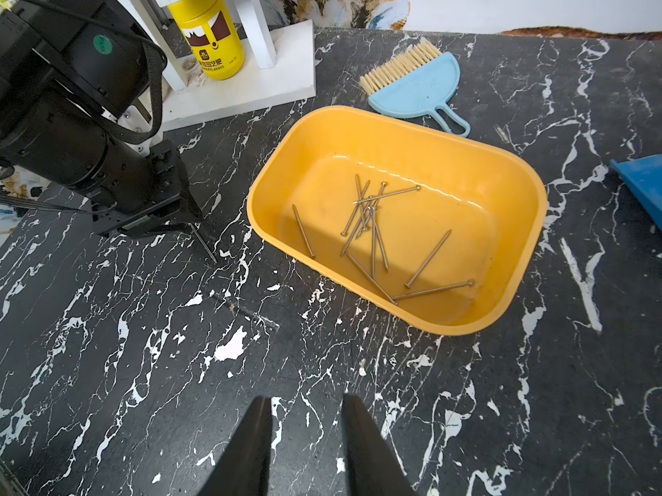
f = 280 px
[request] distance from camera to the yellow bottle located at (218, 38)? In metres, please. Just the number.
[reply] 0.390
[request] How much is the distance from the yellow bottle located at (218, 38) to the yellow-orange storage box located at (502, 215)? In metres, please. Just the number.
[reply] 0.426
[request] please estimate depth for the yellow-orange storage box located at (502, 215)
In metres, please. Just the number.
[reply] 0.284
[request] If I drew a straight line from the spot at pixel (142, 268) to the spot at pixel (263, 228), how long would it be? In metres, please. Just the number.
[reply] 0.199
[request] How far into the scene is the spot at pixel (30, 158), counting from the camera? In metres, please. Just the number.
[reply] 0.177
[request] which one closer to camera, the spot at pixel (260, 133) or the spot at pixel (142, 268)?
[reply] spot at pixel (142, 268)
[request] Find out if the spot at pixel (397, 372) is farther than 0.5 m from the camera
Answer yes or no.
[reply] No.
